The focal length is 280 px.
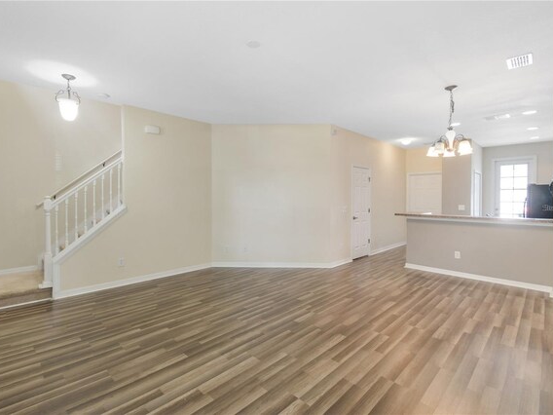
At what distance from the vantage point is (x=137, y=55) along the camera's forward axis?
292cm

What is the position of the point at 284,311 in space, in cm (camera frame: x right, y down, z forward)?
(10, 128, 346)

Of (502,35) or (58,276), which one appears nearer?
(502,35)

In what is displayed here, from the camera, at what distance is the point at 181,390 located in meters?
2.01

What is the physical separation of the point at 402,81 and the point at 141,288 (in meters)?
4.72

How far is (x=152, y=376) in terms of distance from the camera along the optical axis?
2155 millimetres

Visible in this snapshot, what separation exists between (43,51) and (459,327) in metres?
5.24

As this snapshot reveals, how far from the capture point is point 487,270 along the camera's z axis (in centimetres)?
487

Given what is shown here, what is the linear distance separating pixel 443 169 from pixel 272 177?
16.1ft

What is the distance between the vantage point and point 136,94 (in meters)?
4.01

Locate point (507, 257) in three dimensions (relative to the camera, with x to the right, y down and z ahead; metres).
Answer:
(3.73, 0.81, 4.66)

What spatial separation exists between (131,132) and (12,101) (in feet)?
5.72

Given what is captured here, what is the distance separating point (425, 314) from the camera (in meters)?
3.43

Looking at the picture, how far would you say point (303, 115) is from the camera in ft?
16.7

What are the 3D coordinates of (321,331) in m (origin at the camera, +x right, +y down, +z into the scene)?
(0.47, 1.29, 2.93)

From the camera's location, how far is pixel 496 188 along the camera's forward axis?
810cm

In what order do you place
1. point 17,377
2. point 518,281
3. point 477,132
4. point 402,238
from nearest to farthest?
point 17,377, point 518,281, point 477,132, point 402,238

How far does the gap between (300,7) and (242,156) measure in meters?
3.62

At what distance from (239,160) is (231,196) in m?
0.75

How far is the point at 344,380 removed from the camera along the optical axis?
2.15 m

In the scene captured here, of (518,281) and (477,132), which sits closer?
(518,281)

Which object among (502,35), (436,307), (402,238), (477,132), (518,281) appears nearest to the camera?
(502,35)

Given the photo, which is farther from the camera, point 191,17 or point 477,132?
point 477,132
